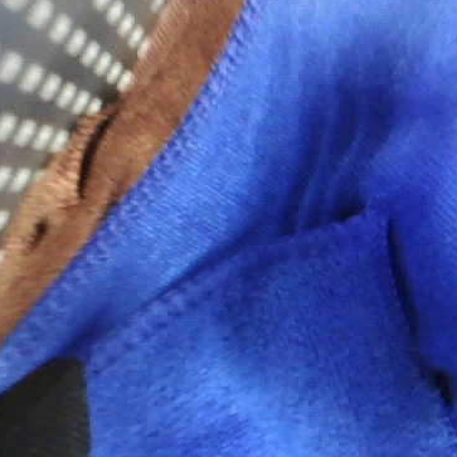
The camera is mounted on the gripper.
1. gripper has to go left to reach the grey perforated basket at pixel (x=11, y=48)? Return JSON.
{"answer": true}
2. How far ahead, along the approach direction, is the grey perforated basket at pixel (x=11, y=48) from the gripper fingers, in cm? Return JSON.
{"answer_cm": 0.5}
